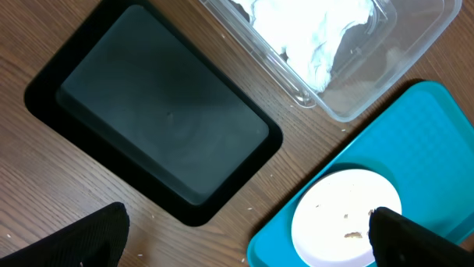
* **the teal tray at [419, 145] lateral offset from jaws:** 28.0 centimeters right
* **remaining stroke from the fingertips to the teal tray:** 29.1 centimeters
